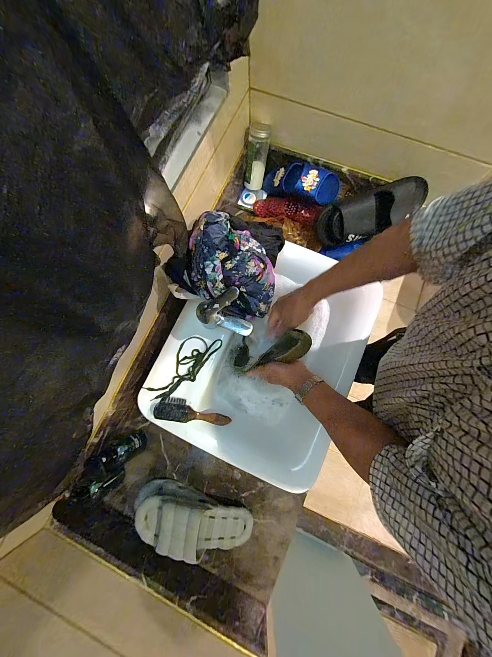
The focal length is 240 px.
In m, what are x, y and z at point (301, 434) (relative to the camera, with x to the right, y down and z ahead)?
(0.137, 0.261, 0.586)

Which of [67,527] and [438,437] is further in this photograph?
[67,527]

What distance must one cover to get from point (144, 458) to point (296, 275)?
688 mm

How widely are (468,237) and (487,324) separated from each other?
0.398ft

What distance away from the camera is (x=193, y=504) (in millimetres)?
565

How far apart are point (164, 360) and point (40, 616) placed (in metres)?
0.49

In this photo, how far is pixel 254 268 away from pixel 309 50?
47.0 cm

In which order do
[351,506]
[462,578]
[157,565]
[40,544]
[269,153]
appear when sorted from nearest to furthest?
[462,578], [40,544], [157,565], [269,153], [351,506]

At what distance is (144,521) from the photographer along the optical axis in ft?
1.85

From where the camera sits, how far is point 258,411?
0.62m

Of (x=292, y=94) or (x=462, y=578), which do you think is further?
(x=292, y=94)

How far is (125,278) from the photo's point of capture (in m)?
0.38

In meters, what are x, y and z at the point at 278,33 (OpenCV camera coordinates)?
(0.066, -0.596, 0.478)

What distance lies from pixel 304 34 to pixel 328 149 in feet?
0.75

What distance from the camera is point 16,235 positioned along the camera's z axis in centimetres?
29.2

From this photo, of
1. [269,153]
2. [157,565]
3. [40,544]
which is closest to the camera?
[40,544]

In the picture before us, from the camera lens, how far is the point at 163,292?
1.965 feet

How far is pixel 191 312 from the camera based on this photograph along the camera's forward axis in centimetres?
60.0

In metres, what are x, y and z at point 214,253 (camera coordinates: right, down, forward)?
(-0.062, -0.146, 0.463)

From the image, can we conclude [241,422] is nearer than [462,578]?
No

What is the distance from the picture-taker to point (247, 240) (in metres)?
0.47

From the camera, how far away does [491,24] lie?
37.9cm

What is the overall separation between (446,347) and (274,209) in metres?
0.60
